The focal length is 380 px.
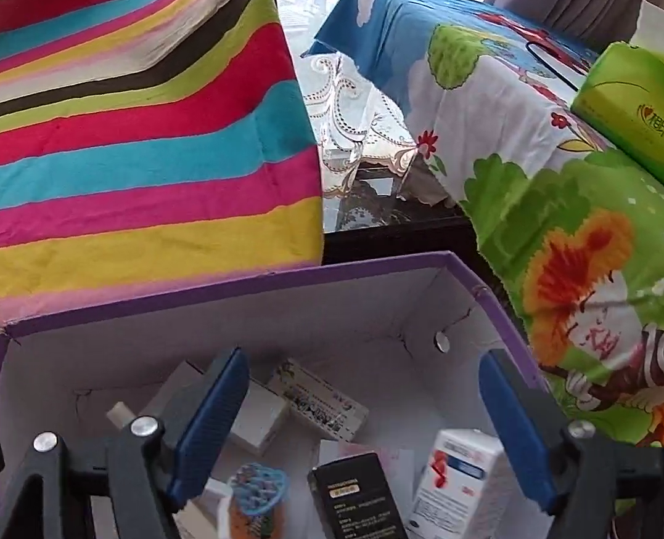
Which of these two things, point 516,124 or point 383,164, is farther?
point 383,164

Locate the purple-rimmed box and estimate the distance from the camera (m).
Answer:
[212,291], 0.200 m

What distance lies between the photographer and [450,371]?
274 millimetres

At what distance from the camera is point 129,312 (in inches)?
7.34

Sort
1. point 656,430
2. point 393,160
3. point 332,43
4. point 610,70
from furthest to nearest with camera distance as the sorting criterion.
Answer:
point 393,160 → point 332,43 → point 610,70 → point 656,430

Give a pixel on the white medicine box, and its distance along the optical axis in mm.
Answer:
[454,488], 163 mm

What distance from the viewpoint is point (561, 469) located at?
6.0 cm

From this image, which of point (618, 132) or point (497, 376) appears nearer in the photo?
point (497, 376)

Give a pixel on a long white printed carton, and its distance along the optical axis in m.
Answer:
(317, 402), 0.258 m

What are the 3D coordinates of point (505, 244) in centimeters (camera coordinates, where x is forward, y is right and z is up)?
(29.1, 14.4, 2.0)

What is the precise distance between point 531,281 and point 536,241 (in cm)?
3.3

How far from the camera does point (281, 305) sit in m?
0.23

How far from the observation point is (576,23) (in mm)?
586

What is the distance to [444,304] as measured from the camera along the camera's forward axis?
262mm

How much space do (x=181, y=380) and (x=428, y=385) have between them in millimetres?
193

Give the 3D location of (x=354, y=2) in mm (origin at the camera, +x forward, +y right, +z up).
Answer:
(465, 26, 398)

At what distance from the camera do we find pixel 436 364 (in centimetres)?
28.8

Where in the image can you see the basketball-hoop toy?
(255, 507)

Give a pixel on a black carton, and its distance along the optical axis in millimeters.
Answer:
[365, 522], 168 millimeters

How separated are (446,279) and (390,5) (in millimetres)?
362

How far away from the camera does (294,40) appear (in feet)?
2.00

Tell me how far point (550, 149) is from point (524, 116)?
39 mm

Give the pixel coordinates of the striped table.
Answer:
(113, 125)
